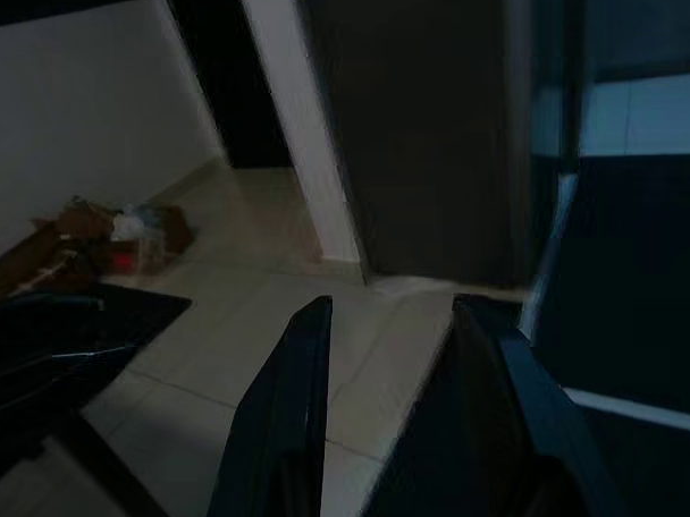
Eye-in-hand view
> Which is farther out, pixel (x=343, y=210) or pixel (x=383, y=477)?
My answer is pixel (x=343, y=210).
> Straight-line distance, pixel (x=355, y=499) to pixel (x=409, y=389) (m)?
Around 0.257 meters, point to point.
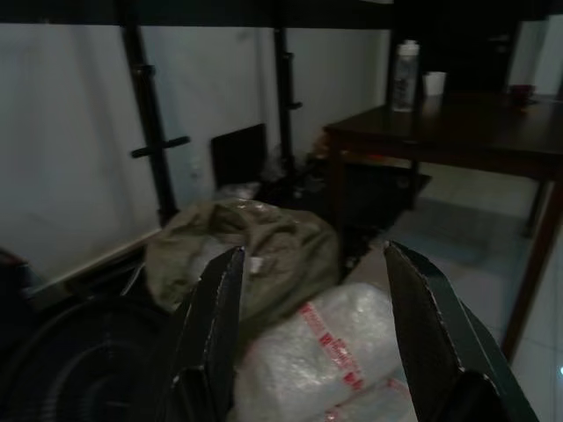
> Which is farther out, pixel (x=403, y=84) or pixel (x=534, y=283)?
My answer is pixel (x=403, y=84).
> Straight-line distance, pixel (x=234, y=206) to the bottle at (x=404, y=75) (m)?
Around 0.765 meters, point to point.
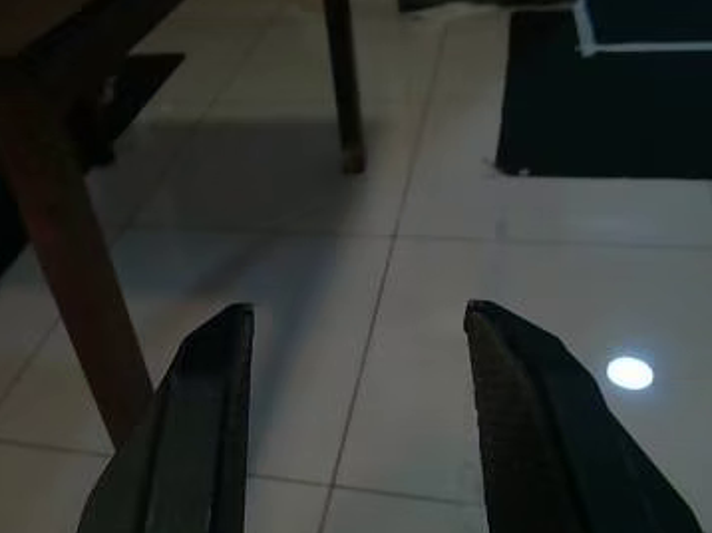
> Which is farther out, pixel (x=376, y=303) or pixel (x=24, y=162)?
My answer is pixel (x=376, y=303).
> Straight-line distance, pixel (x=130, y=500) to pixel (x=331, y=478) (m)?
Around 0.997 meters, point to point.
